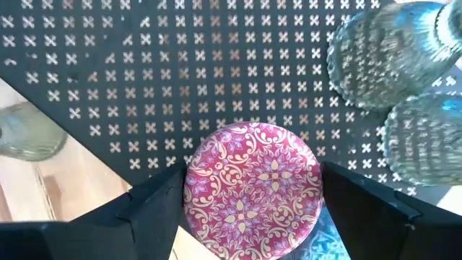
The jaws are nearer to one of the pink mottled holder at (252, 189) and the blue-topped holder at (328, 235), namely the pink mottled holder.
